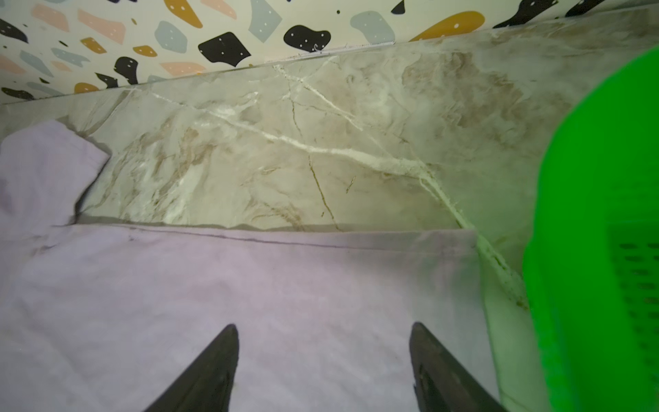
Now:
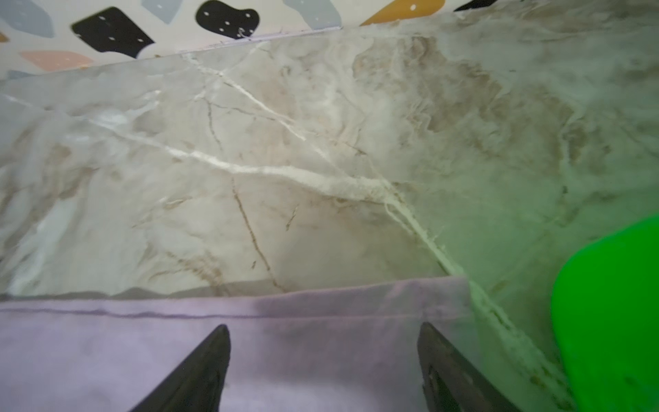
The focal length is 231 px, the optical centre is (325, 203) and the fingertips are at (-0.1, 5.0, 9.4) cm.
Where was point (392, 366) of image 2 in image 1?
[416, 283]
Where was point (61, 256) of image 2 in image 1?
[195, 201]
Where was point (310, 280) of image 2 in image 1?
[361, 227]
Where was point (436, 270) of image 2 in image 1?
[454, 225]
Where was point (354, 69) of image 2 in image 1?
[403, 78]
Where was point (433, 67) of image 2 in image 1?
[467, 77]
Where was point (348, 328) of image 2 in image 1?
[387, 257]
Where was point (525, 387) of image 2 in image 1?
[512, 307]
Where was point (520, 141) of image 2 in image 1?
[532, 136]
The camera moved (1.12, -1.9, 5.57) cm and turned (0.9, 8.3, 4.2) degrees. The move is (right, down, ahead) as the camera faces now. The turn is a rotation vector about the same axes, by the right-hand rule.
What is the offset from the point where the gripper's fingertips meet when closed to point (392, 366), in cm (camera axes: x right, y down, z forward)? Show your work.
Same point in image 1: (416, 283)
Lens distortion: small
Without the rotation = (416, 283) rotated by (-0.9, -8.3, -4.2) degrees = (385, 278)
Disparity in y = 278 - 366 = -88 px
Pixels from centre = 278 - 203 = 75 px
Depth = (focal length × move down - pixels from centre × move ahead) / disparity = (231 × (-1.9) - 75 × 5.57) / (-88) = (-438.9 - 417.75) / (-88) = -856.65 / (-88) = 9.7 cm
Right of the camera ≈ 2.8 cm
Down from the camera ≈ 6.5 cm
Offset = (right, down, depth) - fingertips = (2.8, 6.5, 9.7) - (-0.1, 5.0, 9.4) = (2.9, 1.5, 0.3) cm
Between the fingers? maybe
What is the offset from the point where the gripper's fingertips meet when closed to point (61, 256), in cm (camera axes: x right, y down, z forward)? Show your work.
Same point in image 1: (195, 201)
Lens distortion: small
Without the rotation = (195, 201) rotated by (-0.9, -8.3, -4.2) degrees = (147, 216)
Disparity in x = 147 - 61 = 86 px
Pixels from centre = 147 - 325 = -178 px
Depth = (focal length × move right - pixels from centre × move ahead) / disparity = (231 × 1.12 - (-178) × 5.57) / 86 = (258.72 - (-991.46)) / 86 = 1250.18 / 86 = 14.5 cm
Right of the camera ≈ -16.6 cm
Down from the camera ≈ 3.1 cm
Offset = (right, down, depth) - fingertips = (-16.6, 3.1, 14.5) - (-0.1, 5.0, 9.4) = (-16.5, -1.9, 5.1) cm
Between the fingers? no
